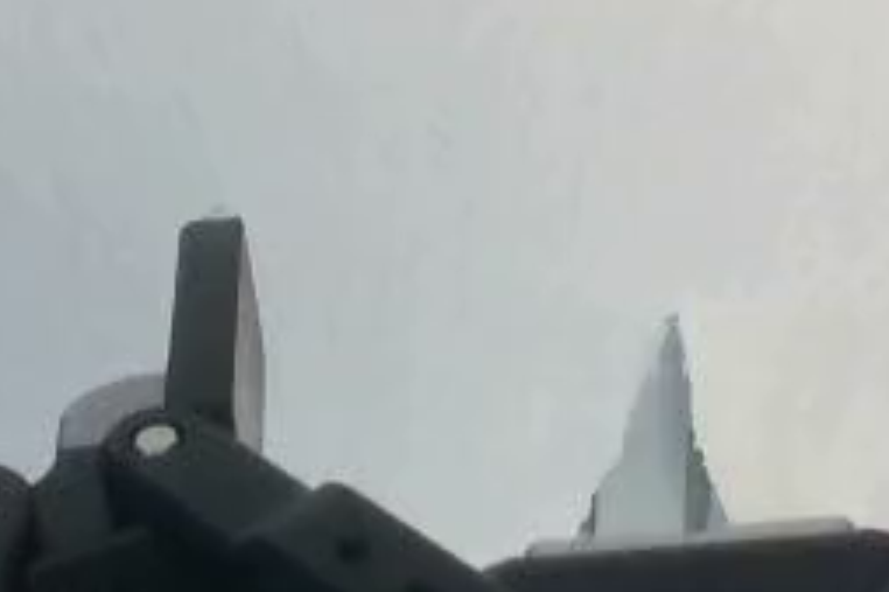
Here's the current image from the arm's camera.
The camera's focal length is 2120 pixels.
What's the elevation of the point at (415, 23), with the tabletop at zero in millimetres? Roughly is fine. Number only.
0
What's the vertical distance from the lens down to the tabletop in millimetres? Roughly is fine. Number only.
522
